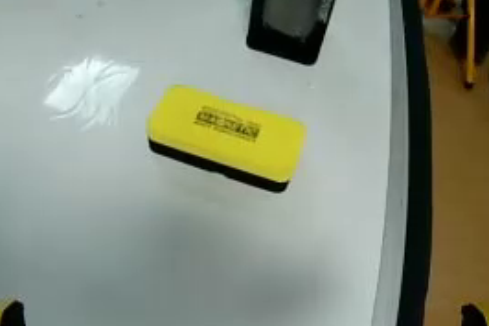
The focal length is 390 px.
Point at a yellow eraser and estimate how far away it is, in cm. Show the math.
Location: (247, 142)
Edge pixels: (152, 114), (298, 159)
Apparent size = sqrt((298 - 152)**2 + (159 - 114)**2) = 153 px
True size ~ 11.0 cm
Depth = focal length * true size / apparent size = 390 * 11.0 / 153 = 28.0 cm
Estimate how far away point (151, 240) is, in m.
0.245
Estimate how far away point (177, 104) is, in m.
0.285
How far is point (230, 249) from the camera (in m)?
0.247
